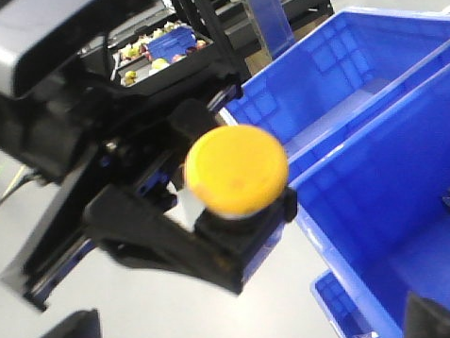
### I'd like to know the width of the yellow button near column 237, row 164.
3.6 cm

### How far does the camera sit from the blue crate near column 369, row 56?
92.5 cm

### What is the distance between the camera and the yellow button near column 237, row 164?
17.1 cm

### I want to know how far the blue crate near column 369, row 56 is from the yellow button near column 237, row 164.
84.5 cm

